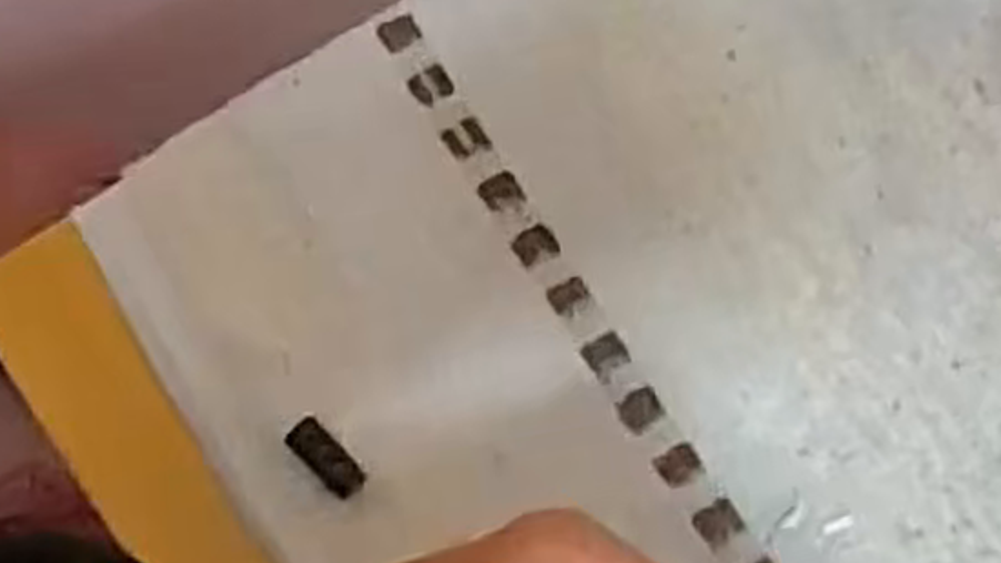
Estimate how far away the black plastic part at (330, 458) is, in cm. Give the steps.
Endpoints: (294, 424), (358, 493)
True span ≈ 2.3 cm
Apparent span = sqrt((358 - 294)^2 + (493 - 424)^2) = 94 px
Focal length ≈ 1410 px
Depth = focal length * true span / apparent span = 1410 * 2.3 / 94 = 34.5 cm
